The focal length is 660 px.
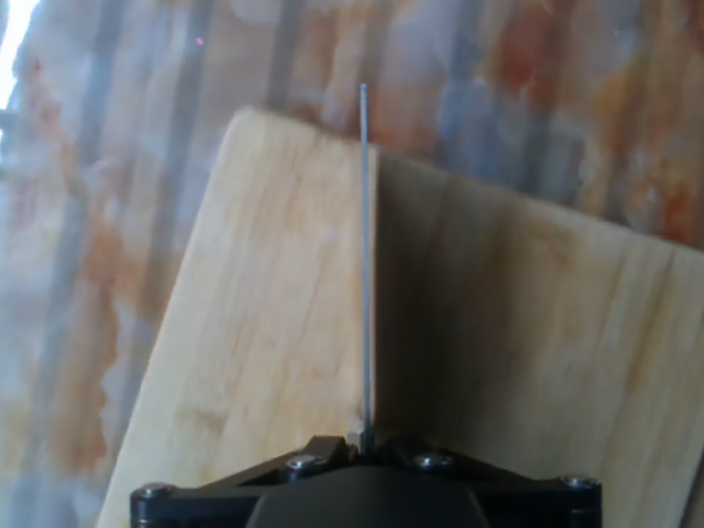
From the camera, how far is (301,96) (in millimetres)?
300

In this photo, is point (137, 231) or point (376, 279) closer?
point (376, 279)

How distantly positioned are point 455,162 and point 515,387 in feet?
0.339

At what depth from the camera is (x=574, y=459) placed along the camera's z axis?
28.1cm

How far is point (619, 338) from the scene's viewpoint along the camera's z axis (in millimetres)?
279

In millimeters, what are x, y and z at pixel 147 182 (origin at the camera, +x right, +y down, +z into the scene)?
(-92, -37, 303)

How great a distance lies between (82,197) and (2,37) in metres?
0.080

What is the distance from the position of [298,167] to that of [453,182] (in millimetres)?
67

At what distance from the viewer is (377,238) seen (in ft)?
0.926

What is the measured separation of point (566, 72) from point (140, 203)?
0.201 meters

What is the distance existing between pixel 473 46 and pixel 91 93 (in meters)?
0.173

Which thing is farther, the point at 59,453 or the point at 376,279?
the point at 59,453

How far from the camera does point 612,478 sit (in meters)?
0.280

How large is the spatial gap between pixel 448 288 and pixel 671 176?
11.5 cm

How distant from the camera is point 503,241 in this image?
28.1 cm

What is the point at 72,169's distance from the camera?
305 millimetres

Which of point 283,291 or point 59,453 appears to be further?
point 59,453

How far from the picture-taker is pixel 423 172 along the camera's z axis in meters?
0.282

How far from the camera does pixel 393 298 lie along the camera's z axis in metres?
0.283

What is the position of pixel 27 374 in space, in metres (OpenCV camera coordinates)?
(-0.146, 0.050, 0.307)

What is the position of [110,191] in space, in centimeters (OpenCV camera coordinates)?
(-10.8, -3.3, 30.4)
